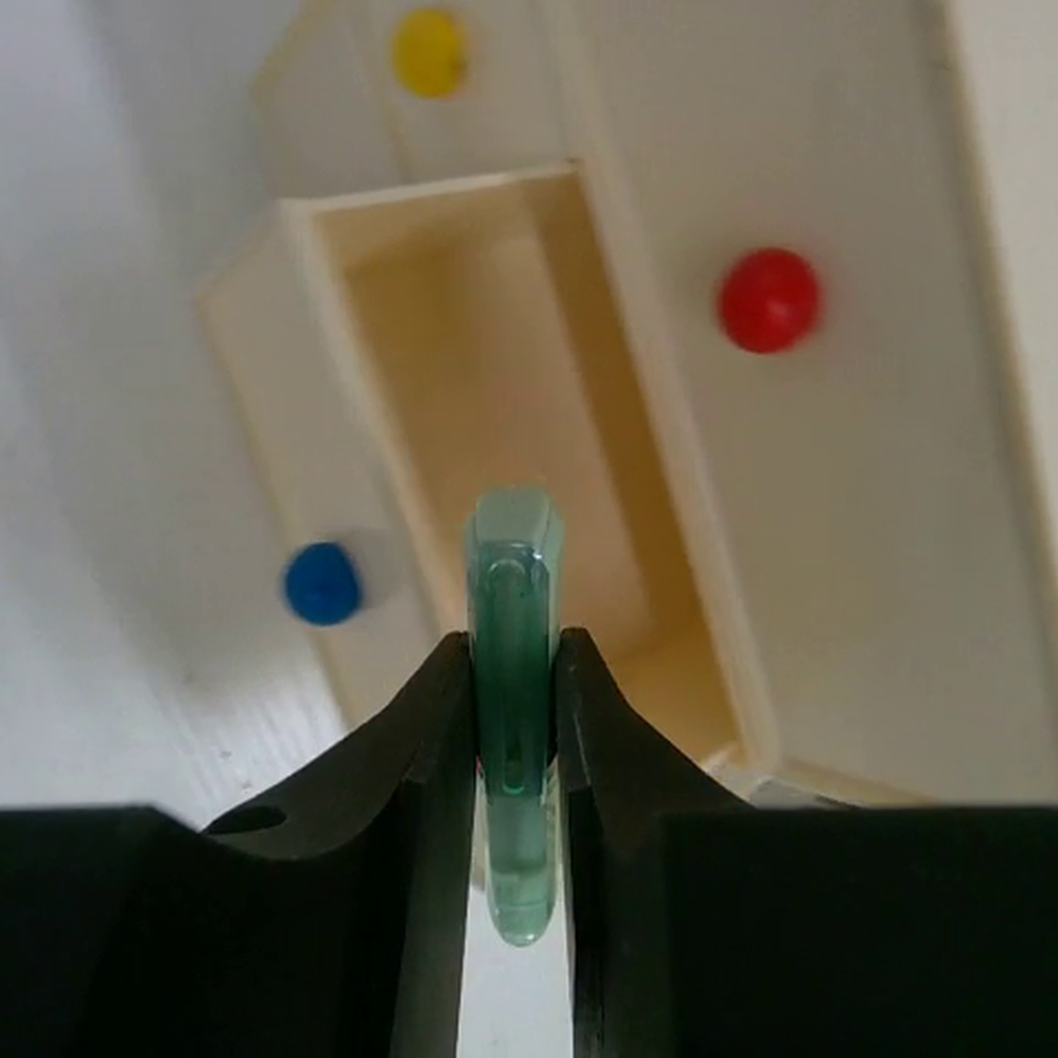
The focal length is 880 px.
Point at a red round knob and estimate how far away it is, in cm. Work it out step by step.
Position in the image: (770, 296)
Edges: (728, 332), (809, 268)
Apparent span = √((809 − 728)² + (332 − 268)²) = 103 px
True span ≈ 1.8 cm
Distance = focal length × true span ÷ apparent span = 880 × 1.8 ÷ 103 = 15.4 cm
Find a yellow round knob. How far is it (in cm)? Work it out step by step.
Position in the image: (426, 54)
Edges: (393, 52), (466, 52)
Apparent span = 466 − 393 = 73 px
True span ≈ 1.7 cm
Distance = focal length × true span ÷ apparent span = 880 × 1.7 ÷ 73 = 20.5 cm
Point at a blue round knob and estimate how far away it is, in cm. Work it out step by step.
Position in the image: (318, 583)
Edges: (322, 543), (322, 624)
Apparent span = 624 − 543 = 81 px
True span ≈ 1.8 cm
Distance = focal length × true span ÷ apparent span = 880 × 1.8 ÷ 81 = 19.6 cm
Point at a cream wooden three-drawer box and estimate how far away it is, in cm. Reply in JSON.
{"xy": [926, 552], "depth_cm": 15.8}
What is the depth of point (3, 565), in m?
0.258
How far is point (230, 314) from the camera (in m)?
0.194
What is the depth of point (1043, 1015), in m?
0.029
